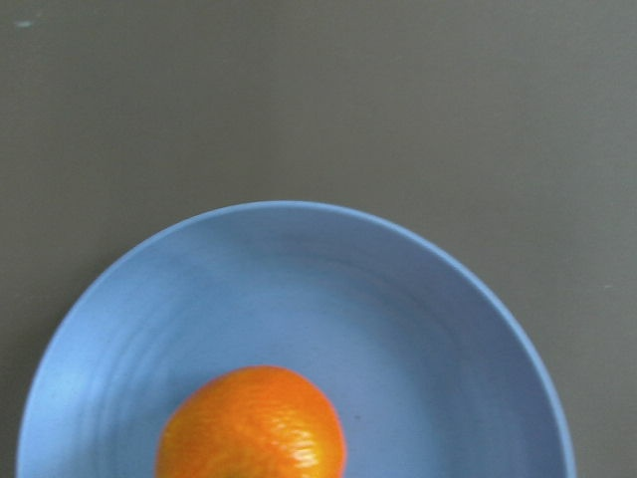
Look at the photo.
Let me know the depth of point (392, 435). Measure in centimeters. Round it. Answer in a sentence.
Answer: The depth of point (392, 435) is 20 cm.
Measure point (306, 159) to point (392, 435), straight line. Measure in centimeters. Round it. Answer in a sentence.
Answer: The estimated distance from point (392, 435) to point (306, 159) is 13 cm.
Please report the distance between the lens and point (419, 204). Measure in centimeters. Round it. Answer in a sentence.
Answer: Point (419, 204) sits 21 cm from the camera.
